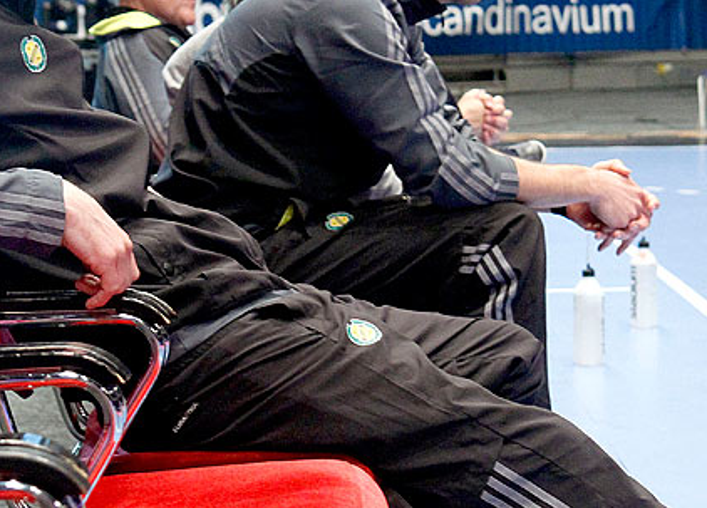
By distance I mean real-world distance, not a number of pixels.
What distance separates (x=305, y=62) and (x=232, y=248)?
26.4 inches

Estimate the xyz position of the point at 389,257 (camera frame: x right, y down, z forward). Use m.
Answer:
(0.08, 0.01, 3.40)

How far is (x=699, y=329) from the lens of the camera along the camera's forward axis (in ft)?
18.3

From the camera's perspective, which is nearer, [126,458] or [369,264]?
[126,458]

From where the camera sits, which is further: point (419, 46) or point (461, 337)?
point (419, 46)

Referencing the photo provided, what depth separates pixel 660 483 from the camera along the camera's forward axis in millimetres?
3672

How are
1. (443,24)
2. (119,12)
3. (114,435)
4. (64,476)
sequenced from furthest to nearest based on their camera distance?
(443,24)
(119,12)
(114,435)
(64,476)

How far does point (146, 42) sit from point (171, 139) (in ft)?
4.57

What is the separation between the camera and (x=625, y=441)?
13.4 ft

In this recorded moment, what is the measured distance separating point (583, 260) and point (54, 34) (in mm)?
5342

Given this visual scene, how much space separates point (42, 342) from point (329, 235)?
113 centimetres

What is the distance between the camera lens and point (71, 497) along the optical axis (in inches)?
57.6

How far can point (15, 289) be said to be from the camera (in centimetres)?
258

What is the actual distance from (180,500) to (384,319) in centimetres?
68

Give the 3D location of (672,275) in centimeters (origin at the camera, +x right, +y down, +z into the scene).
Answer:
(139, 9, 681)

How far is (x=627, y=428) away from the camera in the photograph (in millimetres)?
4222

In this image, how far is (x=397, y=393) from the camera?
7.46 ft

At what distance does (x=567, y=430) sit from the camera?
88.0 inches

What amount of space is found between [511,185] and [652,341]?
230cm

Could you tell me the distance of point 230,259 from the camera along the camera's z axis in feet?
8.34

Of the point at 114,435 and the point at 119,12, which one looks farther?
the point at 119,12

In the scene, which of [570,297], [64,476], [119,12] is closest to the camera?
[64,476]

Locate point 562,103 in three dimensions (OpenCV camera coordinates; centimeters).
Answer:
(240, -173, 1806)
